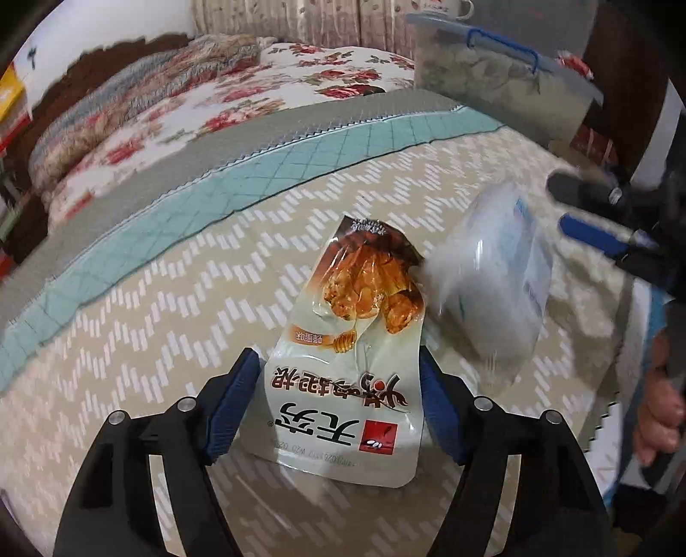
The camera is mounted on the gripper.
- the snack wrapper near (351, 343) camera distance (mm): 121
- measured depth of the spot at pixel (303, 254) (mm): 161
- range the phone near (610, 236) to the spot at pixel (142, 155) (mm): No phone in view.
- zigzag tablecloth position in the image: (150, 343)
